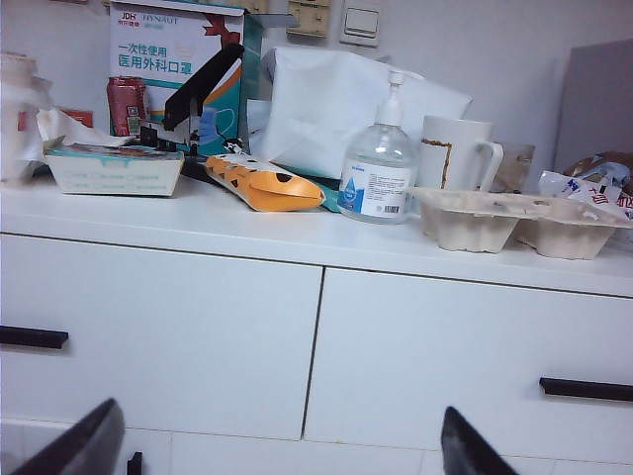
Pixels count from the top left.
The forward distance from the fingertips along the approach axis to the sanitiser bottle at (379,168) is 15.5 in.
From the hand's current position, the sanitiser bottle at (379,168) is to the right.
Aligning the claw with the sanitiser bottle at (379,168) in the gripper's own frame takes 2.5 in to the right and 4.4 in down.
